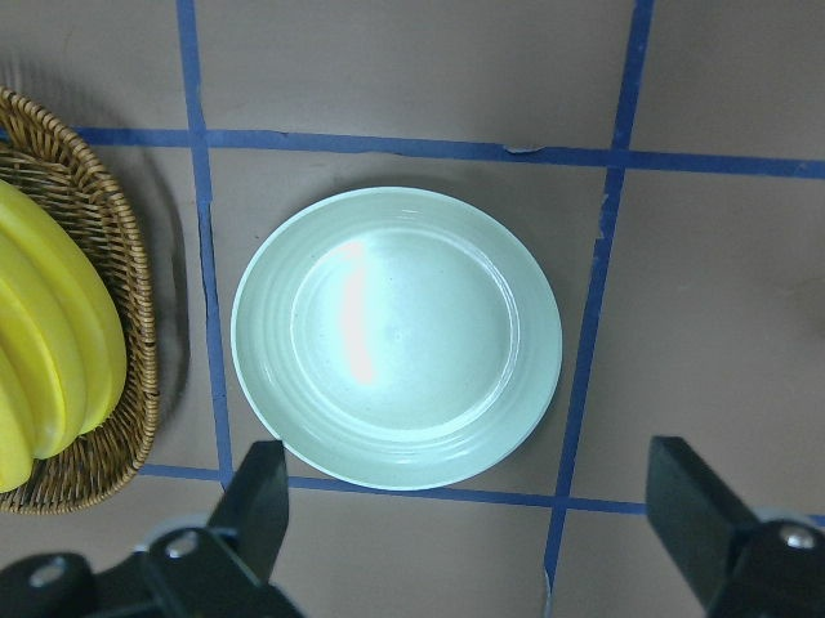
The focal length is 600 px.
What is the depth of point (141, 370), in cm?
36.2
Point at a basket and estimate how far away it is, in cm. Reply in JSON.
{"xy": [47, 161], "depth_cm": 34.5}
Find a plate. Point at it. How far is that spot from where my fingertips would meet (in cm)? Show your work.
Where the fingertips would meet: at (465, 453), depth ≈ 15.9 cm
Plate: at (396, 327), depth ≈ 37.2 cm
Forward = object depth - fingertip depth = 37.2 - 15.9 = 21.3 cm
Right of the fingertips ≈ -2.8 cm
Down from the fingertips ≈ -2.6 cm
Straight-line distance = √(forward² + right² + down²) = √(21.3² + (-2.8)² + (-2.6)²) = 21.6 cm
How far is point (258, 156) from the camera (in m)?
0.346
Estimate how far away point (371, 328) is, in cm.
37.3
